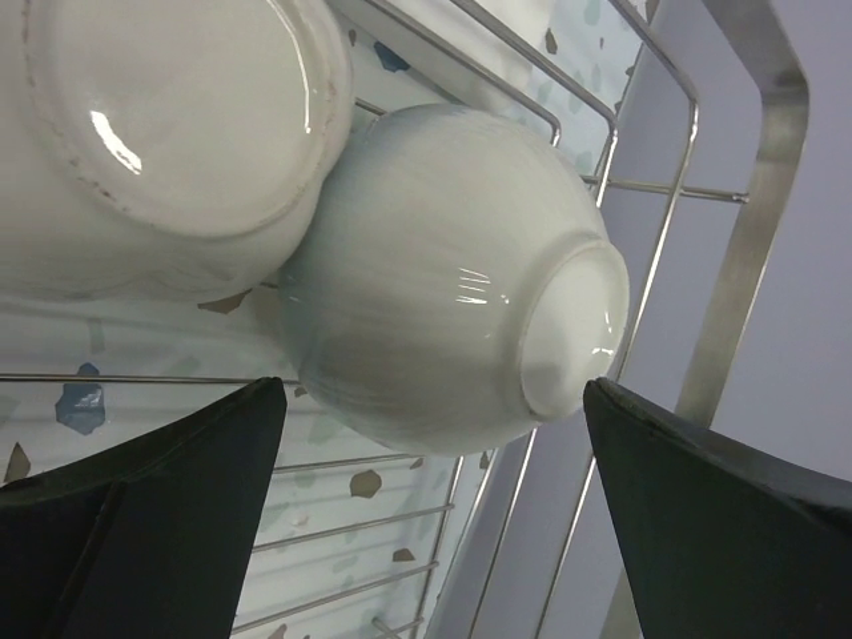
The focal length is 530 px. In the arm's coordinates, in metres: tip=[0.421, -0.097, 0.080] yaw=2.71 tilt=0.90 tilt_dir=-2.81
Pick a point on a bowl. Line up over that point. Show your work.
Bowl: pixel (454, 285)
Where the gripper would land: (431, 390)
Offset right in the image ≈ -0.007 m (as if seen from straight overhead; perspective puts the point's pixel right of the landing spot)
Offset up in the image ≈ 0.034 m
Image right, in the arm's axes = (cos(yaw), sin(yaw)) = (cos(2.71), sin(2.71)) = (-0.908, 0.418)
Image up, in the arm's axes = (-sin(yaw), cos(yaw)) = (-0.418, -0.908)
Move = offset right × image right + offset up × image up = -0.007 × (-0.908, 0.418) + 0.034 × (-0.418, -0.908) = (-0.008, -0.034) m
Target = tip + move = (0.421, -0.097) + (-0.008, -0.034) = (0.413, -0.131) m
Distance to move = √((-0.008)² + (-0.034)²) = 0.035 m
Lined up before the move (within 0.02 m)? 0.035 ≥ 0.02, so no
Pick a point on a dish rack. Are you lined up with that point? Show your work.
Dish rack: pixel (767, 187)
Where the gripper would land: (431, 390)
Offset right in the image ≈ 0.120 m
Offset up in the image ≈ 0.055 m
Image right, in the arm's axes = (cos(yaw), sin(yaw)) = (cos(2.71), sin(2.71)) = (-0.908, 0.418)
Image up, in the arm's axes = (-sin(yaw), cos(yaw)) = (-0.418, -0.908)
Move = offset right × image right + offset up × image up = 0.120 × (-0.908, 0.418) + 0.055 × (-0.418, -0.908) = (-0.132, 0.000) m
Target = tip + move = (0.421, -0.097) + (-0.132, 0.000) = (0.289, -0.097) m
Distance to move = √((-0.132)² + 0.000²) = 0.132 m
Lined up (within 0.02 m)? 0.132 ≥ 0.02, so no
